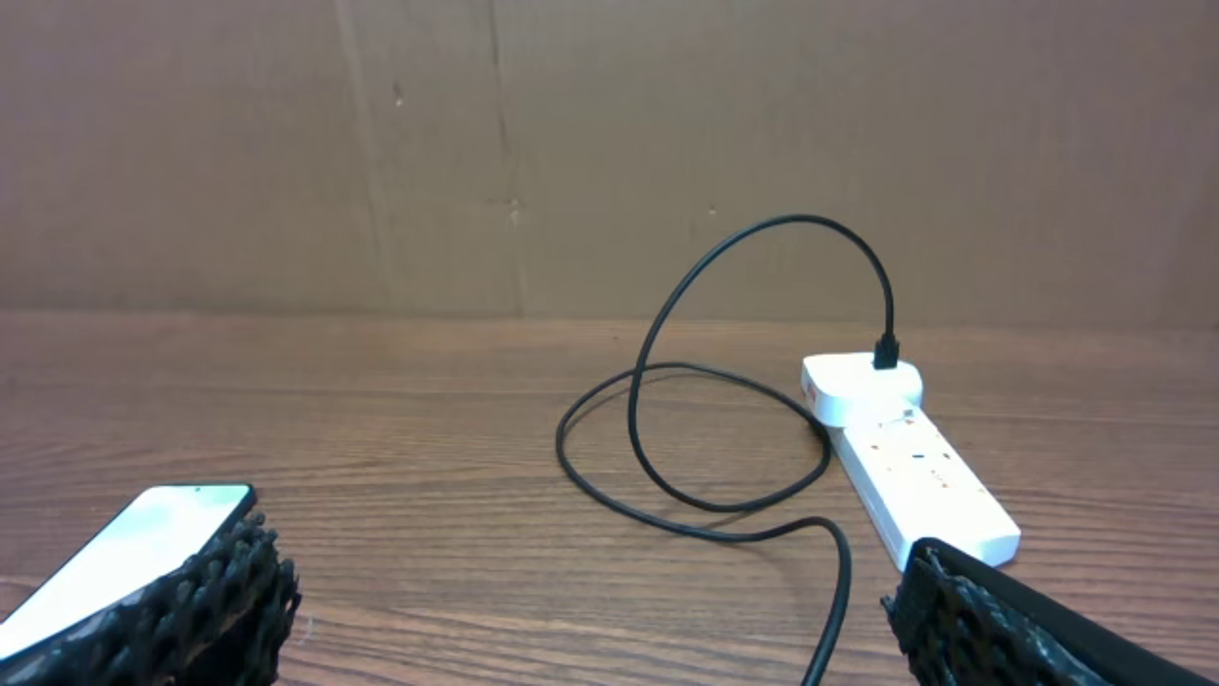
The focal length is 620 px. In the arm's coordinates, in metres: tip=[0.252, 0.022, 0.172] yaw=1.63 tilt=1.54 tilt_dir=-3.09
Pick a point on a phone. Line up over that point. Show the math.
Phone: pixel (176, 515)
Spot straight below the gripper: below the image
Offset right in the image: about -0.269 m
Offset up in the image: about 0.218 m
Image right, in the arm's axes = (cos(yaw), sin(yaw)) = (cos(1.63), sin(1.63)) = (-0.059, 0.998)
Image up, in the arm's axes = (-sin(yaw), cos(yaw)) = (-0.998, -0.059)
Move = offset right * image right + offset up * image up = -0.269 * (-0.059, 0.998) + 0.218 * (-0.998, -0.059) = (-0.202, -0.281) m
New position = tip + move = (0.252, 0.022) + (-0.202, -0.281) = (0.050, -0.259) m
Length of the move = sqrt((-0.202)^2 + (-0.281)^2) = 0.346 m
Lined up before moving (within 0.02 m)? 0.346 >= 0.02, so no
